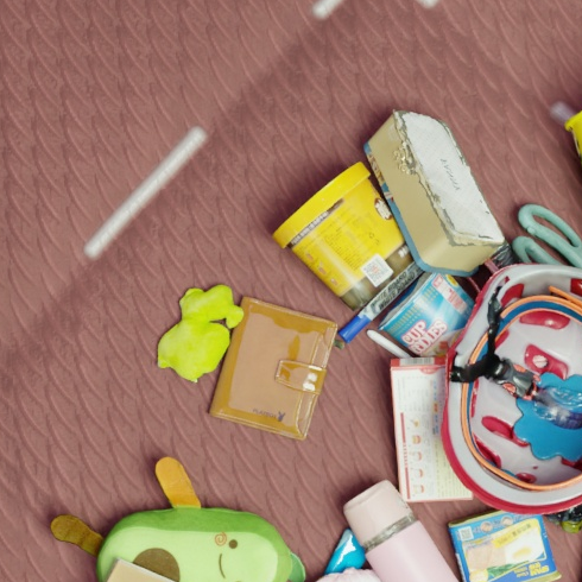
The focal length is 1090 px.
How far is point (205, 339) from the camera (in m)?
1.11
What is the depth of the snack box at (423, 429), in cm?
111.2
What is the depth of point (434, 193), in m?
1.07
